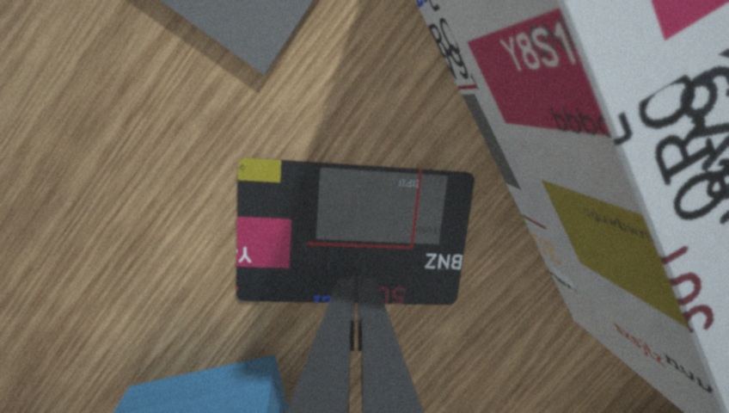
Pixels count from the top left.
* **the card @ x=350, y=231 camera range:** 15.7 cm
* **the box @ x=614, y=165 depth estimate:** 8.8 cm
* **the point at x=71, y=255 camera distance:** 14.7 cm
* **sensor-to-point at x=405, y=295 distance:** 16.6 cm
